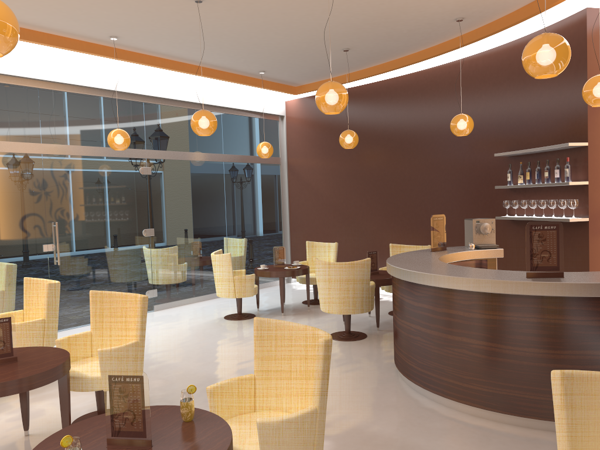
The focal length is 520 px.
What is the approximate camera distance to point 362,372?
5174 mm

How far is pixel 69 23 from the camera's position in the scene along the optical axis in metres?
6.38

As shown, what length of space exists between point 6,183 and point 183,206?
2822 mm

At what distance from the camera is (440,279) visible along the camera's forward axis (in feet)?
13.5

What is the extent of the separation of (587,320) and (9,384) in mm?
3832

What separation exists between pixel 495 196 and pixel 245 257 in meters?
4.76

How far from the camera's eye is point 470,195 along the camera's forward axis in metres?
7.91

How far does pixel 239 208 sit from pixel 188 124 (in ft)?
6.11

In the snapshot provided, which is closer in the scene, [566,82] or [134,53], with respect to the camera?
[566,82]

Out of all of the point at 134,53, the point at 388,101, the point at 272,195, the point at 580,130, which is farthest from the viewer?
the point at 272,195

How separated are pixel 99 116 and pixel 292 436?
658 centimetres

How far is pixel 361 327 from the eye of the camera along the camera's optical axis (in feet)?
22.9

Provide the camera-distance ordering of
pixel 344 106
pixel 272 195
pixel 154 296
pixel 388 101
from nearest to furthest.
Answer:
pixel 344 106, pixel 154 296, pixel 388 101, pixel 272 195

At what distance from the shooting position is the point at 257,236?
33.8 ft

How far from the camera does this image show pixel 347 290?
616 cm

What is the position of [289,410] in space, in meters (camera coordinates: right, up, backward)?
(-0.06, -1.11, -3.12)

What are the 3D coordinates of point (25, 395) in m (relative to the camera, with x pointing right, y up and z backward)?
(-2.10, -1.30, -3.97)

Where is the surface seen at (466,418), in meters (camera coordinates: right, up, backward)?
(1.29, -1.50, -4.03)

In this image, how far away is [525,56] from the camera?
3.46 meters

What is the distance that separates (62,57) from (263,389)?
615 centimetres

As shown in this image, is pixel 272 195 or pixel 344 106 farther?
pixel 272 195

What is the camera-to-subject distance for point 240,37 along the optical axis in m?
7.16

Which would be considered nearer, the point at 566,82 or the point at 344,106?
the point at 344,106
